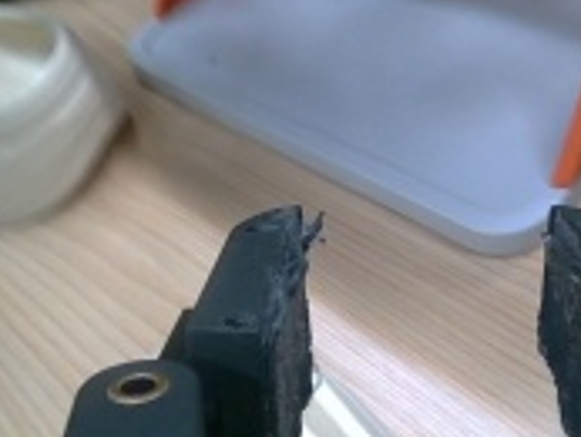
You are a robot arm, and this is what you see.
[request] Checking: how far is point x=492, y=394 from my camera right now?
[reply] about 216 mm
[request] camera to point x=260, y=78 distance pls
[reply] about 335 mm
[request] Is the camera closer to point x=565, y=5 than to point x=498, y=142? (Y/N)
[reply] N
[request] What distance separates point x=196, y=270 from the camera?
[reply] about 282 mm
[request] Depth of point x=65, y=109 minus depth of point x=374, y=307?
[reply] about 67 mm
